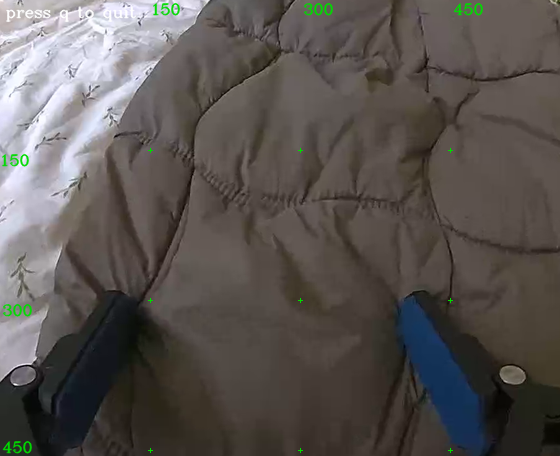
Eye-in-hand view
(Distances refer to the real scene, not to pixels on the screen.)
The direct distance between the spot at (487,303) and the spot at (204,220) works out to 10.0 cm.
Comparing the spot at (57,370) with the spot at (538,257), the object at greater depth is the spot at (538,257).
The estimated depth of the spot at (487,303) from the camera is 11.4 cm.
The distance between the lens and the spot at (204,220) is 12.7 cm.
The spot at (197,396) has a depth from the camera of 10.5 cm.
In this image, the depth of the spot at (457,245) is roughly 12.4 cm.
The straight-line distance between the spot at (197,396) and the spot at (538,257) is 12.7 cm.
